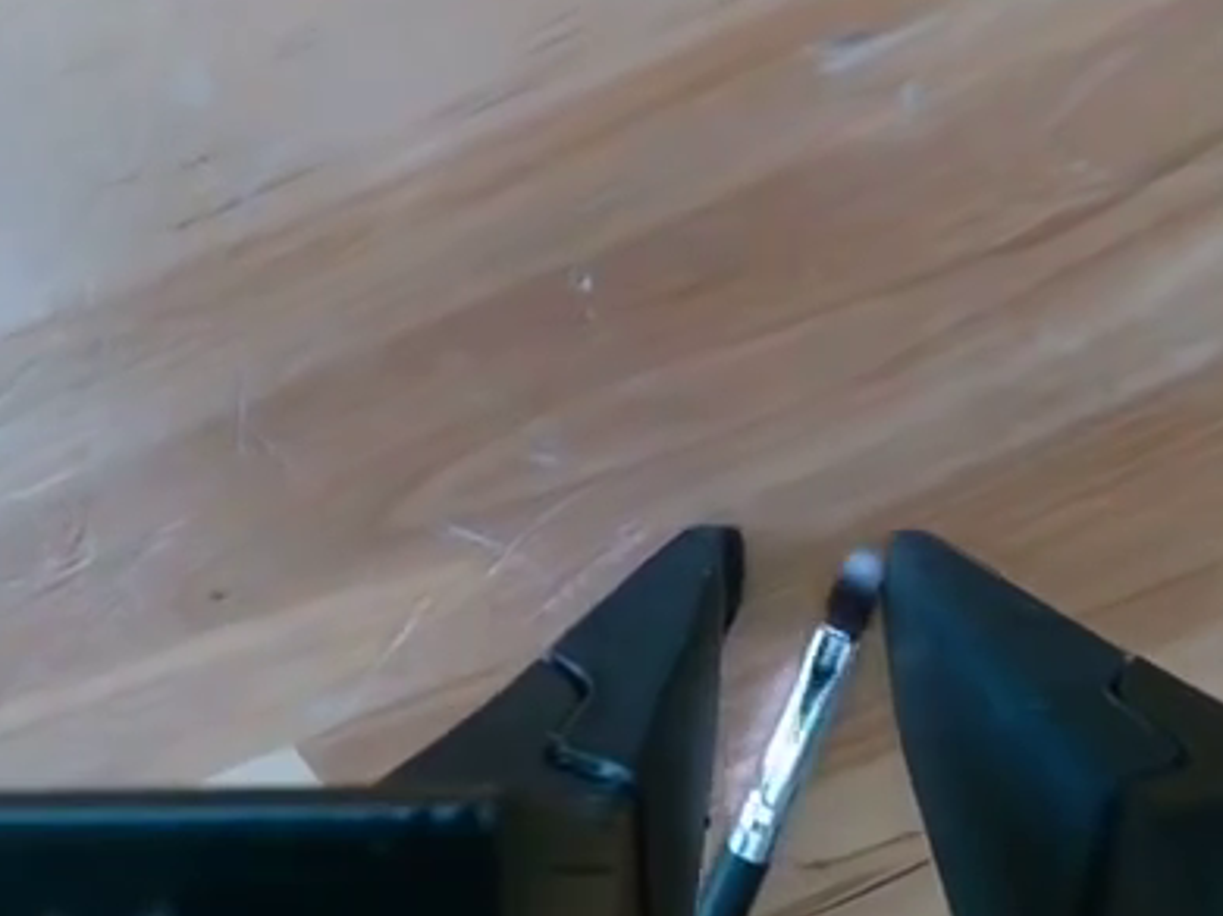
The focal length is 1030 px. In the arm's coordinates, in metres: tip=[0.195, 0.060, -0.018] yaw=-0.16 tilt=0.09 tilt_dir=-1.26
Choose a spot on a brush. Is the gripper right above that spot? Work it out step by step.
Brush: pixel (801, 723)
Spot straight below the gripper: (813, 545)
Error right in the image ~ -0.001 m
Error up in the image ~ -0.021 m
Image right, in the arm's axes = (cos(yaw), sin(yaw)) = (cos(-0.16), sin(-0.16)) = (0.987, -0.159)
Image up, in the arm's axes = (-sin(yaw), cos(yaw)) = (0.159, 0.987)
Move = error right * image right + error up * image up = -0.001 * (0.987, -0.159) + (-0.021) * (0.159, 0.987) = (-0.004, -0.021) m
Goal = tip + move = (0.195, 0.060) + (-0.004, -0.021) = (0.191, 0.039) m
Distance to move = sqrt((-0.004)**2 + (-0.021)**2) = 0.021 m
Lined up (within 0.02 m)? 0.021 >= 0.02, so no
